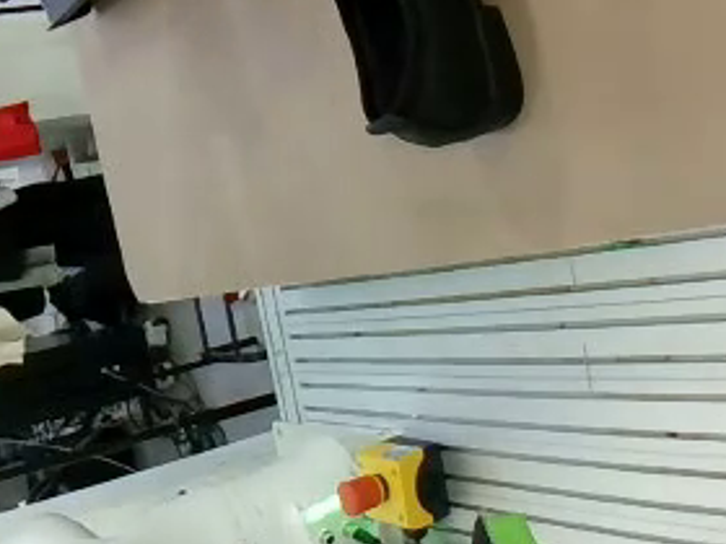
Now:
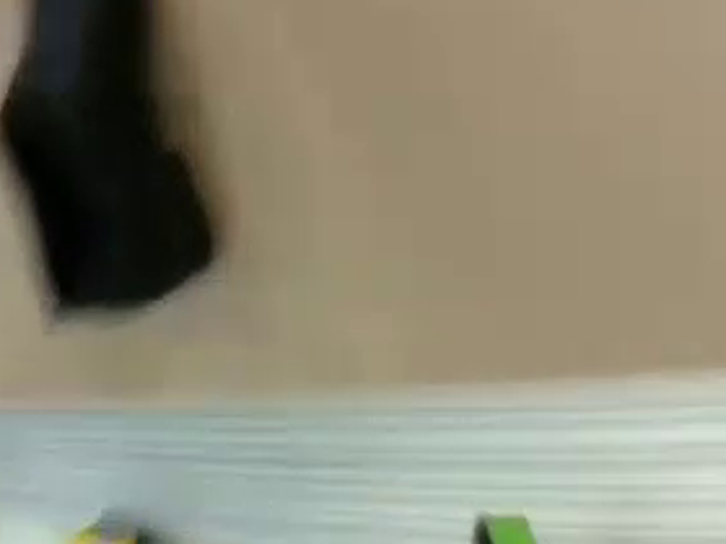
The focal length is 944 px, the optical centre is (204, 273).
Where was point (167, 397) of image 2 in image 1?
[473, 254]
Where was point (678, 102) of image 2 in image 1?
out of view
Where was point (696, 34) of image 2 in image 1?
out of view
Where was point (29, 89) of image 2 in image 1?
out of view
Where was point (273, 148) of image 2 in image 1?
out of view
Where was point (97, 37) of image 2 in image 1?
out of view
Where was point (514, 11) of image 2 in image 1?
out of view
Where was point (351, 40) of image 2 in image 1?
out of view
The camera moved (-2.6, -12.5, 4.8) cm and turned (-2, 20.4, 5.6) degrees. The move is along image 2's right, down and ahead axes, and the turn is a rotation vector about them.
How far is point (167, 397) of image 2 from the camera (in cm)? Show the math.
Match in image 1: (473, 254)
Lens distortion: too large to triangulate
Depth ≈ 62.0 cm
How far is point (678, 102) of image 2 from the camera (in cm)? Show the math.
Match in image 1: out of view, so can't triangulate
Depth ≈ 35.1 cm
